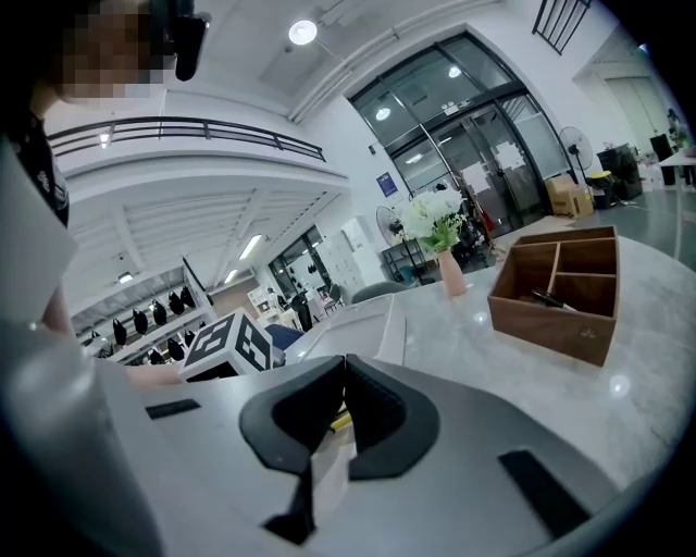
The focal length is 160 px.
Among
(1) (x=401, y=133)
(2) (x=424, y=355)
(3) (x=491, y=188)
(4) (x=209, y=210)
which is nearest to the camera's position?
(2) (x=424, y=355)

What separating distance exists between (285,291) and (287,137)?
13.523 ft

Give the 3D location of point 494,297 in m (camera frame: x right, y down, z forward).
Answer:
(0.238, 0.038, 0.212)

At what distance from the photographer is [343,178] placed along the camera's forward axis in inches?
134.00

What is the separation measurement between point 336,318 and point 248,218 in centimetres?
305.6

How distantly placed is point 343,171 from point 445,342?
4049 mm

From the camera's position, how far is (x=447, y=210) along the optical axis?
0.30 metres

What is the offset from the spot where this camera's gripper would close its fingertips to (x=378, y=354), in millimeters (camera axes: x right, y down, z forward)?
(56, 71, 130)

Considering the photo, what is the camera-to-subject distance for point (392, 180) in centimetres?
302.8

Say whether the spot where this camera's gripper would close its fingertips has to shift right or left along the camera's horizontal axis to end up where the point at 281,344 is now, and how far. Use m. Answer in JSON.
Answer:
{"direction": "left", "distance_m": 0.380}

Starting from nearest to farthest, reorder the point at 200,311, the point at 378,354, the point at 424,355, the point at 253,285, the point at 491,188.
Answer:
the point at 378,354, the point at 424,355, the point at 200,311, the point at 491,188, the point at 253,285

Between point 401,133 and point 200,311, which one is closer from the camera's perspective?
point 200,311

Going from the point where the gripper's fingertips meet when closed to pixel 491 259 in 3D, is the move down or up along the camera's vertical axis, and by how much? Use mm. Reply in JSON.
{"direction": "up", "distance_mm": 265}

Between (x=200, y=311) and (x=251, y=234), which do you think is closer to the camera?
(x=200, y=311)

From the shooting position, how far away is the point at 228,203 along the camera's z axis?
2.24 m

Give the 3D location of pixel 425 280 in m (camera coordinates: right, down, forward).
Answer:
(1.351, 0.108, 2.668)

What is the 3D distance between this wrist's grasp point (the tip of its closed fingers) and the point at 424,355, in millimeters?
265

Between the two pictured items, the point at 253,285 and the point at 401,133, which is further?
the point at 253,285

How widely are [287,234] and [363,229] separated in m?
2.57

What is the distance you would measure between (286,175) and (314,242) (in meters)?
2.64

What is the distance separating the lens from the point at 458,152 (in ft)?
7.82

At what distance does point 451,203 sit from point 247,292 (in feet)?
17.79

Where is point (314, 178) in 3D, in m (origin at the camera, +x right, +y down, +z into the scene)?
(-0.563, -1.644, 2.583)

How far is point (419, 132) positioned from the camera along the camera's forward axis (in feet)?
8.36

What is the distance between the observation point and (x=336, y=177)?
319.3 centimetres

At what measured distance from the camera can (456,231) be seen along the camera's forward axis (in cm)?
35.6

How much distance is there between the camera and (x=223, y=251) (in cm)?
355.4
